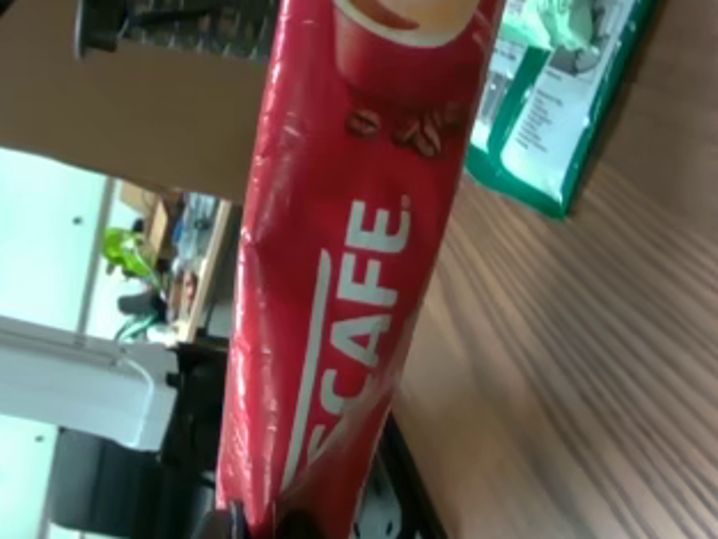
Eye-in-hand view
How much farther into the scene does the surface at [436, 526] lie than the surface at [278, 177]? (Unit: cm) Number only. 37.4
What depth does the camera see the surface at [365, 175] at? (Unit: cm) Number only. 8.5
How far is the surface at [455, 361] from where the picture was taken? (Unit: cm) Number only. 48.5
Is the surface at [565, 317] more in the foreground than the surface at [434, 459]? Return a boolean. True
Estimate how far the surface at [565, 317] lies from the surface at [436, 526] in the physical scene. (Unit: cm) Number only. 15.8
depth from camera for the surface at [404, 214]
(Unit: cm) Number only. 8.7
how far the surface at [455, 361] from the surface at [404, 214]
(Unit: cm) Number only. 40.6
